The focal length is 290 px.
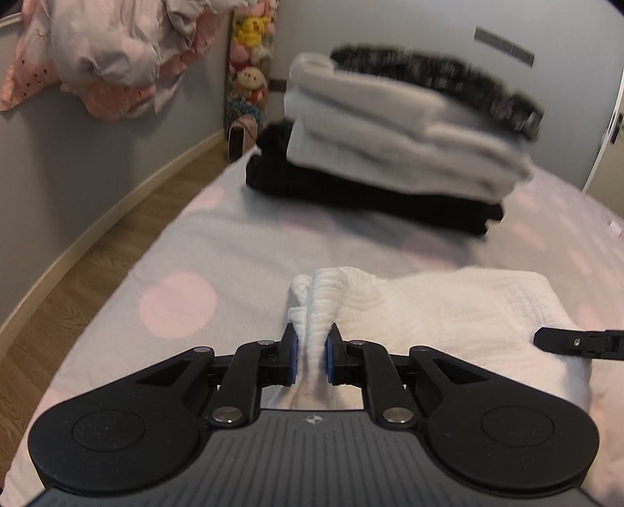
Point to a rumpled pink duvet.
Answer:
(98, 59)

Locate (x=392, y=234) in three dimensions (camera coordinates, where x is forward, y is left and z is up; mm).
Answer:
(354, -96, 34)

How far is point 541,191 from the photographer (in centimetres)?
65.0

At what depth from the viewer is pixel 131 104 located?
810mm

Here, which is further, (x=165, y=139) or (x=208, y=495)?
(x=165, y=139)

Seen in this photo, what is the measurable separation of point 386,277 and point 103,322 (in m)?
0.287

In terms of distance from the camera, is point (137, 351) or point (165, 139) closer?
point (137, 351)

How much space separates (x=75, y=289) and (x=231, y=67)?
156.0 centimetres

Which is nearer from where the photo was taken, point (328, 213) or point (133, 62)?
point (328, 213)

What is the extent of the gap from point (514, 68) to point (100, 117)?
221.0 cm

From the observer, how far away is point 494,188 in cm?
28.0

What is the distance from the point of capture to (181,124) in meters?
1.330

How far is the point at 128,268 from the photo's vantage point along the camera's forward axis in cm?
91.0

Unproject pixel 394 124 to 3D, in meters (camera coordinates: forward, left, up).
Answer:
(0.254, -0.077, 0.135)

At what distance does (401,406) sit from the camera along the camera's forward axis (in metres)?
0.063

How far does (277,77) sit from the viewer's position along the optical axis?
1.652 meters

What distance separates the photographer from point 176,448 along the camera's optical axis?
0.045 m

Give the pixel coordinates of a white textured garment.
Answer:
[449,308]

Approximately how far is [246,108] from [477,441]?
76.05 inches
